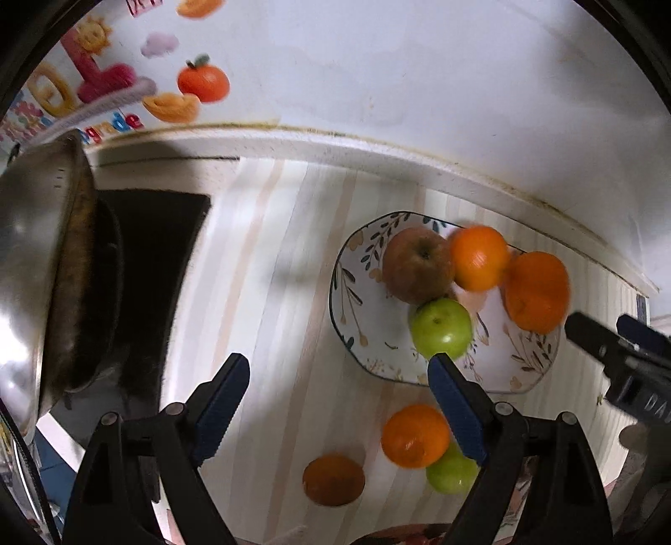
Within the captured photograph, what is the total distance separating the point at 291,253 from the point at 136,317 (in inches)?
7.73

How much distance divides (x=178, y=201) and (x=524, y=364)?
44.8 cm

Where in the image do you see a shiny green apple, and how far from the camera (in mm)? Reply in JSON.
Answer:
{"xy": [440, 327], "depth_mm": 191}

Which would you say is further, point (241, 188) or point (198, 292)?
point (241, 188)

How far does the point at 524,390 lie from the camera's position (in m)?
0.205

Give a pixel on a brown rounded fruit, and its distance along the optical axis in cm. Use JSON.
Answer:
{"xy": [333, 479], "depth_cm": 16.9}

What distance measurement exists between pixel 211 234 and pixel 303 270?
0.112 meters

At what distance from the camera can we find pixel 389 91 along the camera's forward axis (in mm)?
169

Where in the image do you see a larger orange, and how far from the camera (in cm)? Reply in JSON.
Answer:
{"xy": [537, 291], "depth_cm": 18.3}

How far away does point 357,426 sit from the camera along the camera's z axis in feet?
0.723

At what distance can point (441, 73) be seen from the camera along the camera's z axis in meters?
0.136

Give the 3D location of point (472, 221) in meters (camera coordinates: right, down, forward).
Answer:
(0.161, -0.075, 0.270)

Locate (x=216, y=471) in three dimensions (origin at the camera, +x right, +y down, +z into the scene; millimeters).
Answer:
(-131, 201, 200)

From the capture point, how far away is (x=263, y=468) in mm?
205

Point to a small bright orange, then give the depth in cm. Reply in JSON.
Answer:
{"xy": [478, 258], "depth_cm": 20.0}

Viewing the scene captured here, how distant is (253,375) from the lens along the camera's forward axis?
0.743 ft

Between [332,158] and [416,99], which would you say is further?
[332,158]

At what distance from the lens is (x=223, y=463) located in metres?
0.203

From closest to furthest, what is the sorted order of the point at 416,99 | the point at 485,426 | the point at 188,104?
the point at 485,426, the point at 416,99, the point at 188,104

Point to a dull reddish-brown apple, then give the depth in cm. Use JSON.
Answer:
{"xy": [417, 264], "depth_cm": 18.8}

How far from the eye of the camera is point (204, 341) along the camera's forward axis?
230mm

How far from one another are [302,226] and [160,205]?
188 mm
